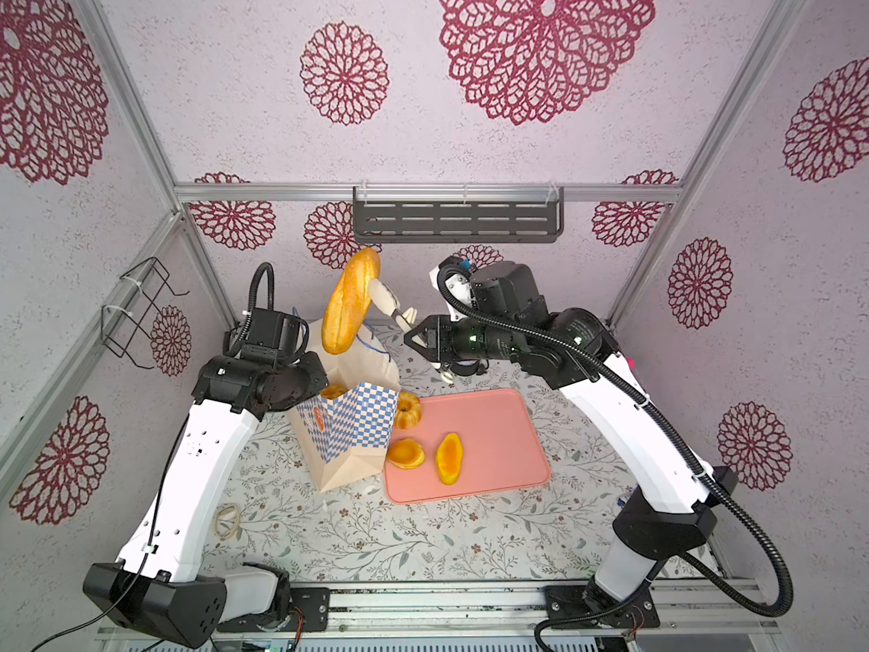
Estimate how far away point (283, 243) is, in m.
1.07
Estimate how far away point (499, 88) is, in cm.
80.3
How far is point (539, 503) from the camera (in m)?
0.89
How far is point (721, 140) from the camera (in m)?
0.85
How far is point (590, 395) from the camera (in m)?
0.43
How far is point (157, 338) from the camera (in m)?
0.92
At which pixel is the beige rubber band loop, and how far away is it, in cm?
(218, 512), 85.7 cm
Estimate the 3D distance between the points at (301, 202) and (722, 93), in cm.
91.9
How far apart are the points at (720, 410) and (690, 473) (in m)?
0.58
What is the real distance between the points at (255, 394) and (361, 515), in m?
0.50
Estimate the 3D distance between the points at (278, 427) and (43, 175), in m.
0.64
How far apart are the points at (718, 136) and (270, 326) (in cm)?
98.3
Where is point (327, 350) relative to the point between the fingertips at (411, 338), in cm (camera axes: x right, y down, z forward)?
-15.2, 1.7, 9.3
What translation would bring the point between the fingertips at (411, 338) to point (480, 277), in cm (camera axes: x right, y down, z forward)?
7.6, -5.8, -18.1
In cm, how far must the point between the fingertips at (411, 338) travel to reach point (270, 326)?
21.9
